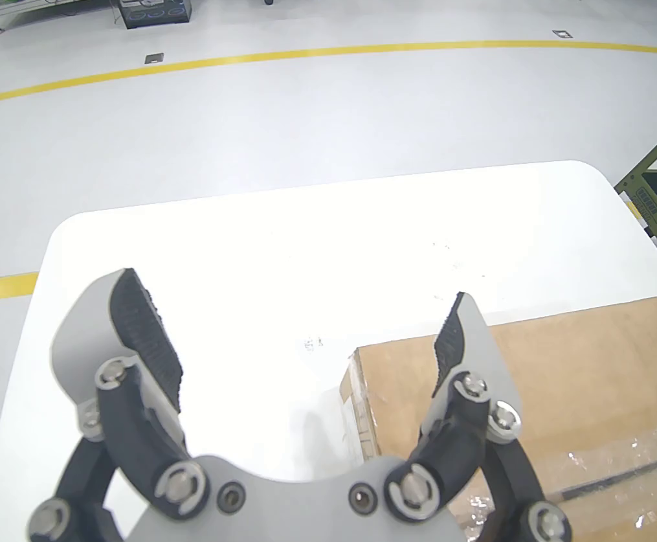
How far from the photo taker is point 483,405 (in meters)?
0.08

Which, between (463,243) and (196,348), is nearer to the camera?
(196,348)

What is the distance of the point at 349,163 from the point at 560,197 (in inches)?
39.74

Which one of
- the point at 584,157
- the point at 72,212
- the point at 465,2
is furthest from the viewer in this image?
the point at 465,2

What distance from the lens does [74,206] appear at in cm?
121.0

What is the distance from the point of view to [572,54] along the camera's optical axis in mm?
2174

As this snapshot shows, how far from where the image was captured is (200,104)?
1603 millimetres

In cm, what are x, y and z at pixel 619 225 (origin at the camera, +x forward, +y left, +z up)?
(53.6, -49.1, 7.8)

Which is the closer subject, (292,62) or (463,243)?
(463,243)

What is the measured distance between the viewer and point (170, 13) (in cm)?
203.0

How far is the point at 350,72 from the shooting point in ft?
6.05

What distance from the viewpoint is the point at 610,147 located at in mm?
1664

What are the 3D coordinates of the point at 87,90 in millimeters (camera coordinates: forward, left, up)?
(1623, 1389, 1050)

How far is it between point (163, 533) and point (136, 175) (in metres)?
1.60

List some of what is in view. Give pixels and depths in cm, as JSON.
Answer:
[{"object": "box", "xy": [583, 414], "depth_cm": 22.9}]

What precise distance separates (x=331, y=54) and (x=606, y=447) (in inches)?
89.56

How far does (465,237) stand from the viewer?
502mm

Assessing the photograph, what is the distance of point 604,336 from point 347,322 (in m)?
0.26
